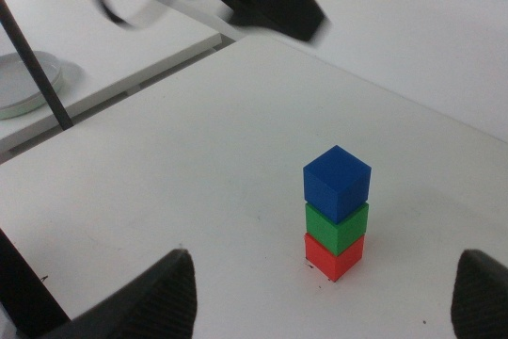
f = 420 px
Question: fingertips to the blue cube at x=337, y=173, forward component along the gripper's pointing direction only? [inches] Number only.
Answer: 11.5

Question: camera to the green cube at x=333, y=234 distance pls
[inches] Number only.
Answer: 17.7

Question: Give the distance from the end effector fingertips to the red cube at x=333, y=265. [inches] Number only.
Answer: 14.8

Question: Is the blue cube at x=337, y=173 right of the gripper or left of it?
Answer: right

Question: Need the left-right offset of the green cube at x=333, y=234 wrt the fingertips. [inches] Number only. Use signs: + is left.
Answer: -1.0

